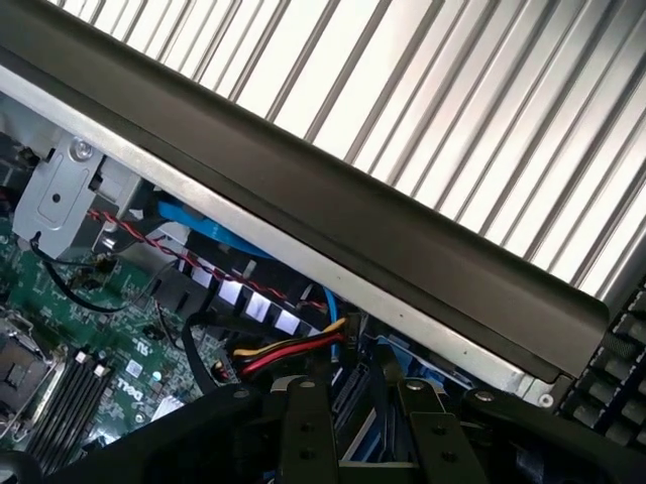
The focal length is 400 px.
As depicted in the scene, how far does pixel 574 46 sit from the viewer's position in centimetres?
31.0

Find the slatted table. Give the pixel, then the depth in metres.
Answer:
(485,101), 0.321 metres

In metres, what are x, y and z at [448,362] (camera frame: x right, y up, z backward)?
(0.052, -0.048, -0.163)

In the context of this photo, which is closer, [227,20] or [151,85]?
[151,85]

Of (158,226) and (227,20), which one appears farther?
(227,20)

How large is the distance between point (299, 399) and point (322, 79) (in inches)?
11.99

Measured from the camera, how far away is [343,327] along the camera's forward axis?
161 millimetres

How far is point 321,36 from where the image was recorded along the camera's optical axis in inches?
13.49

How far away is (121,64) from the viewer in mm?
179

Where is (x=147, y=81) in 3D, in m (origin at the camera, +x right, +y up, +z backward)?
(-0.078, 0.074, -0.176)

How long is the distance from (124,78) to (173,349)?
23.2cm

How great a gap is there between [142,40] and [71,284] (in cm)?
23.3

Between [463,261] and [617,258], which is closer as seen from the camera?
[463,261]

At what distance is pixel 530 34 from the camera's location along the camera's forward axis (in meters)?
0.316

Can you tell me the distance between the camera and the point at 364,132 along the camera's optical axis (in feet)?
1.102

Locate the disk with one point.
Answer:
[365,458]

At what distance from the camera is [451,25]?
32.6 centimetres

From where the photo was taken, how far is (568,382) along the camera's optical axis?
0.147 meters
